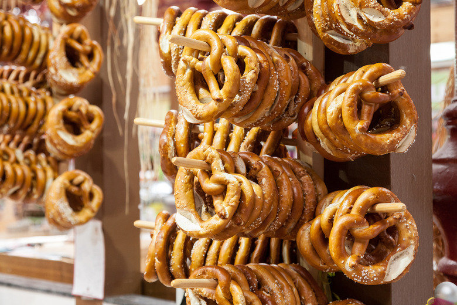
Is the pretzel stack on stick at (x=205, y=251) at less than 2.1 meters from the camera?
Yes
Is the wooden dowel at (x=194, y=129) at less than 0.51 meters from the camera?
No
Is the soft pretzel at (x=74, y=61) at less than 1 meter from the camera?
No
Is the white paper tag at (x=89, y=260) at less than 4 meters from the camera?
Yes
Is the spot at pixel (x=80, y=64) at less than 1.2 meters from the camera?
No
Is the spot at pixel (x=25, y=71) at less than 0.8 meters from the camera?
No
